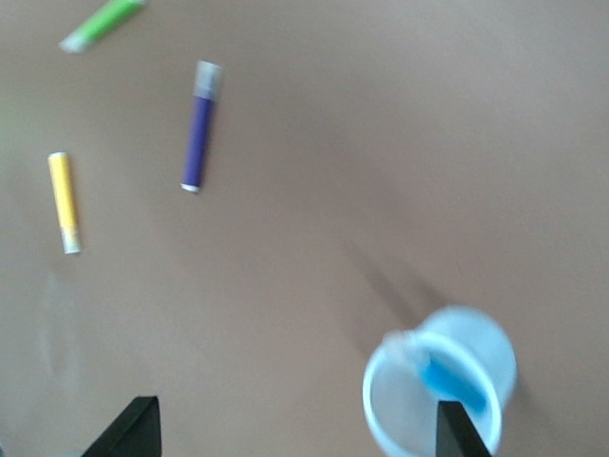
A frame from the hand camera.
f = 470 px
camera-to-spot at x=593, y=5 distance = 30.7 cm
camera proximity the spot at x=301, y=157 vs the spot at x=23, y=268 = the spot at x=301, y=157
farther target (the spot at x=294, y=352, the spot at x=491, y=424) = the spot at x=294, y=352
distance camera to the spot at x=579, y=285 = 32.0 cm
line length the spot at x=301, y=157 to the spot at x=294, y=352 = 18.7 cm
